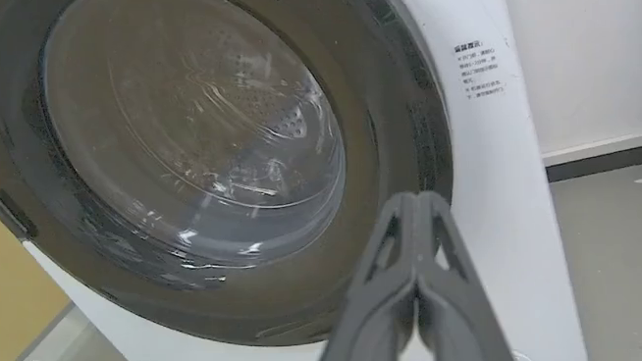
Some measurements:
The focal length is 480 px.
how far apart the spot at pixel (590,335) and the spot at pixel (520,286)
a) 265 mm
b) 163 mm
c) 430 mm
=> a)
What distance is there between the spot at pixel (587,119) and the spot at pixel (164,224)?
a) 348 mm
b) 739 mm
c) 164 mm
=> b)
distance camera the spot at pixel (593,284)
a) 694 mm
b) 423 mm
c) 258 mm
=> a)
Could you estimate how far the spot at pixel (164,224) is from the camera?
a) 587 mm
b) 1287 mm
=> a)
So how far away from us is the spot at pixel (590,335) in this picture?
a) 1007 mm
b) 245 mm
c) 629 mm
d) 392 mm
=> c)
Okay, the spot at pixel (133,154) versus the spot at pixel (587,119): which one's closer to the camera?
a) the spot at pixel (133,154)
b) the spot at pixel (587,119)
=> a)
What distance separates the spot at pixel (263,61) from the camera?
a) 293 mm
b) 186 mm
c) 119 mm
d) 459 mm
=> d)
